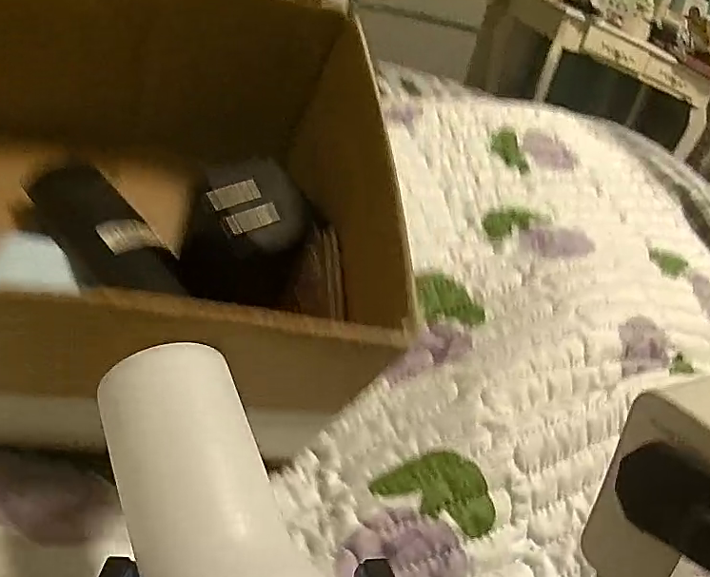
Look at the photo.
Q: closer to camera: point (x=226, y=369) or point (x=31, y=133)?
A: Point (x=226, y=369) is nearer.
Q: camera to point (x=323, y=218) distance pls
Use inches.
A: About 9.0 inches from the camera.
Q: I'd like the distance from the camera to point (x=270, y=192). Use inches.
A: Approximately 8.7 inches.
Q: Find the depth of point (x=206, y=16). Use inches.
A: Approximately 9.9 inches.
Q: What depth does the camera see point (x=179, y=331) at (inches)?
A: Estimated at 5.2 inches.
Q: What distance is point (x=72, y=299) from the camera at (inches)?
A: I'd say 4.7 inches.
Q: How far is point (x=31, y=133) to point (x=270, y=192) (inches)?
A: Roughly 6.2 inches in a straight line.
